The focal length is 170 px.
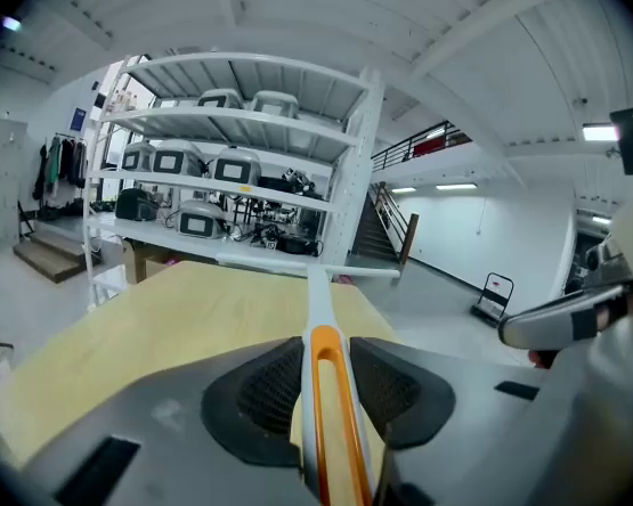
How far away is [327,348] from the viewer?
9.8 centimetres

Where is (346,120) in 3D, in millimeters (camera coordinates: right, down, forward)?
(254, -1191, 1316)

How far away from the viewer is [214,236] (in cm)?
115.3

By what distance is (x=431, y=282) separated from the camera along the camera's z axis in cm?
314.0

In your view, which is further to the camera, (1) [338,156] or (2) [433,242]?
(2) [433,242]

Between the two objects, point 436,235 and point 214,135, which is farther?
point 436,235

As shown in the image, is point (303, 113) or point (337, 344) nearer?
point (337, 344)

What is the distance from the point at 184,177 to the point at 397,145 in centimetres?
582.5

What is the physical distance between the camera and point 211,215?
1.09m

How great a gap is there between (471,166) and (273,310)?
13.998 feet

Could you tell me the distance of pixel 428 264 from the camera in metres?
4.29

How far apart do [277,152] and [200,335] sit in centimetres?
154.3

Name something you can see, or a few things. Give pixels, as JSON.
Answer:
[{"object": "table", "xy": [161, 318]}, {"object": "blade", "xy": [309, 266]}, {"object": "handle", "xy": [322, 375]}]

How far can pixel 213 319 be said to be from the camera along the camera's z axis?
278 mm

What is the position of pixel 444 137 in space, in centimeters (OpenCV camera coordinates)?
(289.3, -268.4, 296.2)

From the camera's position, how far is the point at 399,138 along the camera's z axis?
519.9 centimetres

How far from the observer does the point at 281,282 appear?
0.51 m

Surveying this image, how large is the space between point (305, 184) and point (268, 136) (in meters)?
0.46
